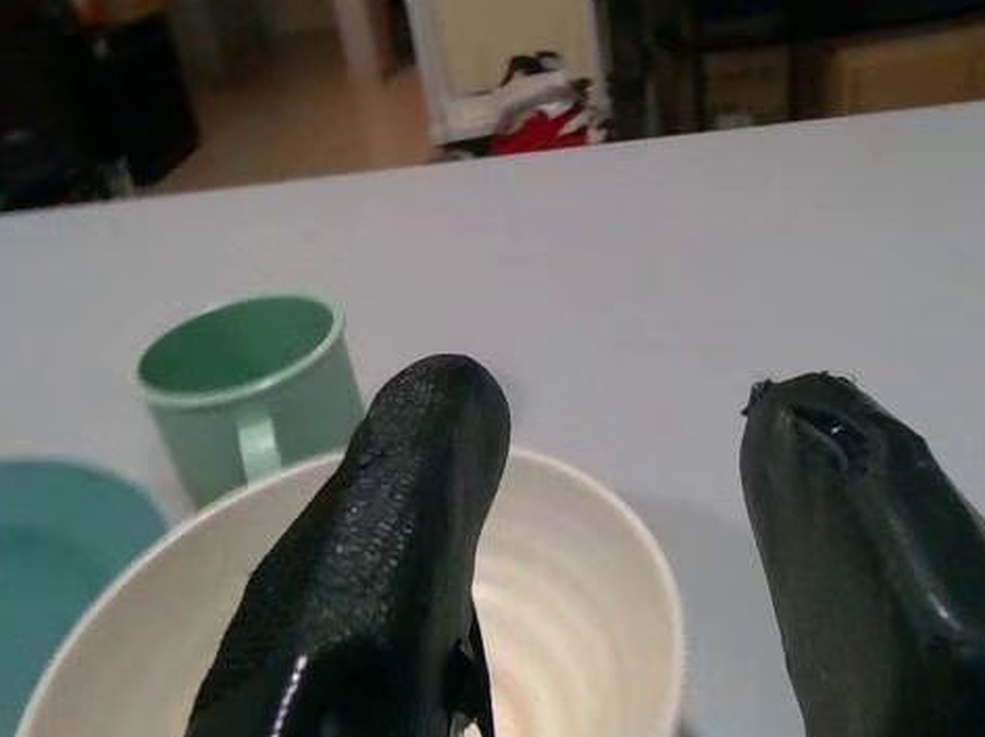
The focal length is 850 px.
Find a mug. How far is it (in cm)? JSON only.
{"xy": [271, 413], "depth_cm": 30.5}
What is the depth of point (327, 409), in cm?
32.9
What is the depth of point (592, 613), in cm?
23.9
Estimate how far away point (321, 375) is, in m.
0.324
